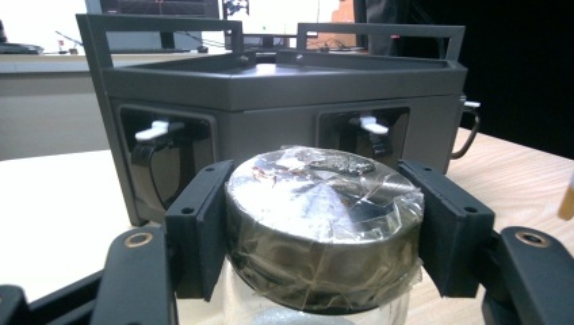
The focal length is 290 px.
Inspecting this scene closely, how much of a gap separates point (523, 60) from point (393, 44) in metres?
0.547

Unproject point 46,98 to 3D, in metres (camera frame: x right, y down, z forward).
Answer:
(-1.045, -0.283, 1.269)

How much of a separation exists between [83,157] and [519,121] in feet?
5.032

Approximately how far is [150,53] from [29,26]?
1.307 meters

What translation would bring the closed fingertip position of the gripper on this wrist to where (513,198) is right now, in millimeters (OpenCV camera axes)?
(236, 31, 202)

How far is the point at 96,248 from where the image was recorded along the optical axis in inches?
9.34

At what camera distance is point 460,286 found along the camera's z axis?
0.239 feet

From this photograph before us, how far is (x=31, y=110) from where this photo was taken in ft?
4.143

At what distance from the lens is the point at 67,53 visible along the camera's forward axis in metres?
1.332

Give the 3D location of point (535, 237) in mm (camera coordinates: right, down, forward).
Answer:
(55, 16, 64)

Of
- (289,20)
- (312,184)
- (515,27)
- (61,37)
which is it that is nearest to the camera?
(312,184)

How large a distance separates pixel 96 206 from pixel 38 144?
4.533 ft

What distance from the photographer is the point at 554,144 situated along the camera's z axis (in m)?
1.139

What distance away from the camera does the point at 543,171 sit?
1.242ft

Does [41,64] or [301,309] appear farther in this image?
[41,64]

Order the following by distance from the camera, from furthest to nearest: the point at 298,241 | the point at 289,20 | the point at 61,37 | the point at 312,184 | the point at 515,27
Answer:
1. the point at 289,20
2. the point at 61,37
3. the point at 515,27
4. the point at 312,184
5. the point at 298,241

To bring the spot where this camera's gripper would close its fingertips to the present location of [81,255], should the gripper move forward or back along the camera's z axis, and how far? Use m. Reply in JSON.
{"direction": "forward", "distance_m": 0.115}

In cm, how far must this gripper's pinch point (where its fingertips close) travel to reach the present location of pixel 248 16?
190.8

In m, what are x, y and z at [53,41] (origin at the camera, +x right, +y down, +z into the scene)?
(-1.148, -0.599, 1.435)

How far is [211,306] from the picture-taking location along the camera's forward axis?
18.3 cm

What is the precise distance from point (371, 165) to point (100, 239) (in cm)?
24.8

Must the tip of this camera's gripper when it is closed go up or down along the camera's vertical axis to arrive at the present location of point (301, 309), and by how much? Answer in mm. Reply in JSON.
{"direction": "down", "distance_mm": 28}

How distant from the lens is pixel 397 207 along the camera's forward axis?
7.8cm

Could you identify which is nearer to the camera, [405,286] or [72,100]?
[405,286]

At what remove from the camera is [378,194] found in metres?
0.083

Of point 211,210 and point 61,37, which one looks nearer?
point 211,210

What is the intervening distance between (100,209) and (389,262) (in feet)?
1.020
